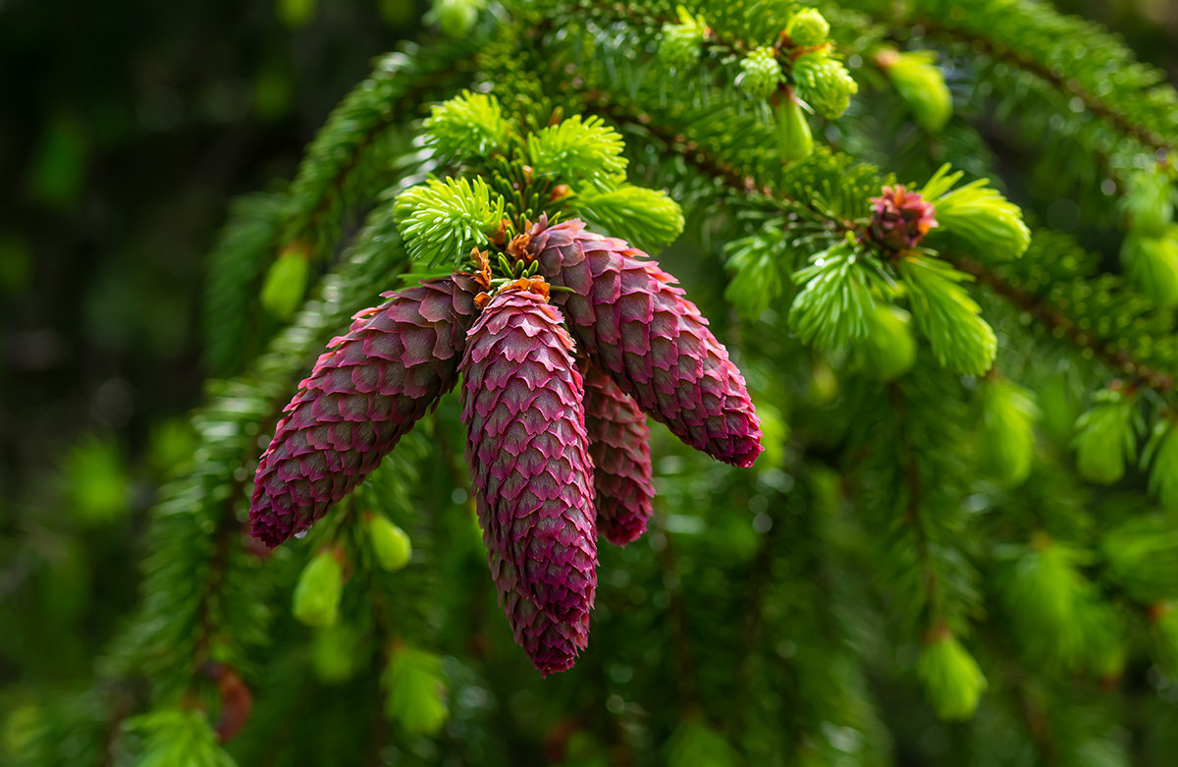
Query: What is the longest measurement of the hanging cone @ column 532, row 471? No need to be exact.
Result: 8 centimetres
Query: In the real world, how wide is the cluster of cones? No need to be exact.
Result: 11 centimetres
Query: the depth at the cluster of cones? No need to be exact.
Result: 29 centimetres
